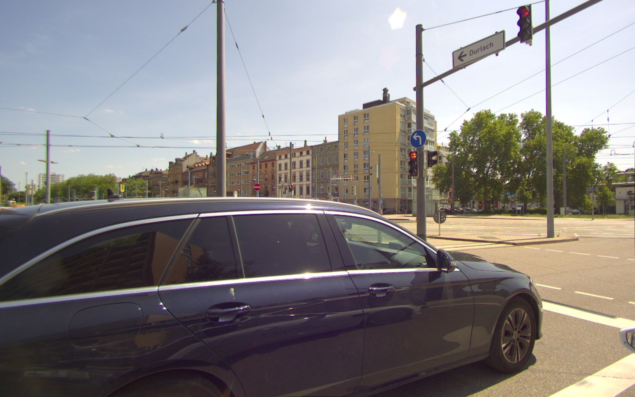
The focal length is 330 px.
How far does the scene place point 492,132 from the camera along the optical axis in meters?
57.6

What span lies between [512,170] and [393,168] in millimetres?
21926

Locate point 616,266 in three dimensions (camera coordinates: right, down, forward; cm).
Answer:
(708, 150, 777)

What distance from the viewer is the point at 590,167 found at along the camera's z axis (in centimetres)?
6287

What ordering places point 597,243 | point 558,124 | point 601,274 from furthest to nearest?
point 558,124 > point 597,243 > point 601,274

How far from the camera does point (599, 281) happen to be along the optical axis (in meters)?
6.40

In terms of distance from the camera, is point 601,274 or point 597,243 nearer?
point 601,274

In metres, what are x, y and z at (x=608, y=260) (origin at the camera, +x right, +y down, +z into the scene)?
(7.63, 1.53, 8.62)

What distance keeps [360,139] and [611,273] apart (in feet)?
225

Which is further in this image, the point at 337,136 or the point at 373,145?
the point at 337,136

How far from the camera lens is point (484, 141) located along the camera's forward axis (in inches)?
2397

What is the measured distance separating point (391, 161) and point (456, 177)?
13198 millimetres

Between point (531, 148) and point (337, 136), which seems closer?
point (531, 148)

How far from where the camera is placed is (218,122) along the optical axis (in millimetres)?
9103

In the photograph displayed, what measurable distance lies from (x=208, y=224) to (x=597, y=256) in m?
11.4

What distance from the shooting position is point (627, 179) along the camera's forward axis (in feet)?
252

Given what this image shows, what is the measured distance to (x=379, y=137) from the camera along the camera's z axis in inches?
2776

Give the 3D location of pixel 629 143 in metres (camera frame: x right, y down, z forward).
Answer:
(20.77, -3.69, 21.87)

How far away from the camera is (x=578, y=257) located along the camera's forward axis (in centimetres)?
903

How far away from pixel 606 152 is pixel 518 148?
4493 cm

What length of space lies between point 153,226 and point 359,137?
74.4 meters

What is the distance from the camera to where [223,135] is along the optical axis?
30.4 ft

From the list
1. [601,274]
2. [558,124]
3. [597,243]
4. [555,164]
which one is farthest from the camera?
[558,124]
